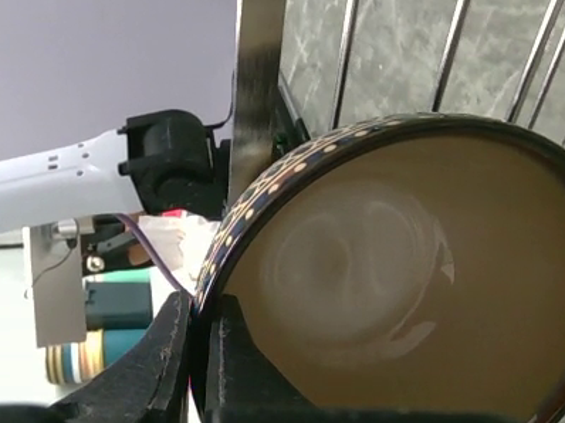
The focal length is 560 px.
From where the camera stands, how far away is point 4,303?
113.83 inches

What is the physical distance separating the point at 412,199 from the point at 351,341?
4.5 cm

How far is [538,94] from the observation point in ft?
0.705

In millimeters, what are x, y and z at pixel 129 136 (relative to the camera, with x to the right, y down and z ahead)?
(-135, -66, 485)

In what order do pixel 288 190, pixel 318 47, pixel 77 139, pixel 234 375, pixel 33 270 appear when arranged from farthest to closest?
pixel 33 270, pixel 77 139, pixel 318 47, pixel 288 190, pixel 234 375

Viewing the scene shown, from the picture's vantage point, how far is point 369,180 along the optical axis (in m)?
0.148

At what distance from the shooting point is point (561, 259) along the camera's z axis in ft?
0.513

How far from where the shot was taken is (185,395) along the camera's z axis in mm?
79

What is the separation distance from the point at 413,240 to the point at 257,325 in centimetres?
4.9

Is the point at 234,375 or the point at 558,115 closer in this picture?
the point at 234,375

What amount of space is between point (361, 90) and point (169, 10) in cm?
41.5

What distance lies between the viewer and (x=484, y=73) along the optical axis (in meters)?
0.245

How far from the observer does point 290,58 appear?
1.761 feet

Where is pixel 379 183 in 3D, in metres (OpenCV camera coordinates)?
(0.025, -0.007, 0.149)

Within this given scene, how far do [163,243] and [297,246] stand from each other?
96.1 cm

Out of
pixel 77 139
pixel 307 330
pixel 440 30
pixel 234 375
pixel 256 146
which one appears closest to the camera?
pixel 234 375

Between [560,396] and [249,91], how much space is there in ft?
0.410

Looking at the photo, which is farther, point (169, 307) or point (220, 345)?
point (169, 307)

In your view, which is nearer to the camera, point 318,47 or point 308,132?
point 318,47

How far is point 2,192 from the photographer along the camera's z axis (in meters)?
0.463

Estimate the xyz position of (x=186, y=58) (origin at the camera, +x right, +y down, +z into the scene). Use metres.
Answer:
(-0.130, -0.205, 0.750)

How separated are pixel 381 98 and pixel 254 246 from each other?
0.737 ft

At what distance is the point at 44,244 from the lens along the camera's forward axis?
3.301 feet
